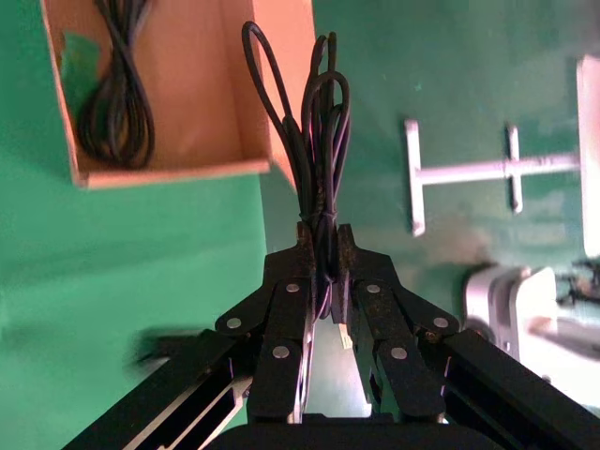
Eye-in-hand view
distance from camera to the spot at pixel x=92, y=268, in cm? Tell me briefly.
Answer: 35.9 centimetres from the camera.
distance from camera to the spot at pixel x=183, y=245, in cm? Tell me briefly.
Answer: 41.1 centimetres from the camera.
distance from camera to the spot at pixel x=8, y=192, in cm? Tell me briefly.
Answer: 32.2 centimetres from the camera.
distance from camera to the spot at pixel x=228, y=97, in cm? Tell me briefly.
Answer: 44.5 centimetres from the camera.
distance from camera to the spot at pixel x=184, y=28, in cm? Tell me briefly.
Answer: 41.5 centimetres from the camera.
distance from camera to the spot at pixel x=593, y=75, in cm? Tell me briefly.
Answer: 129.0 centimetres from the camera.
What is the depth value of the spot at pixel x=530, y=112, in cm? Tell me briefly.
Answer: 247.8 centimetres, roughly.
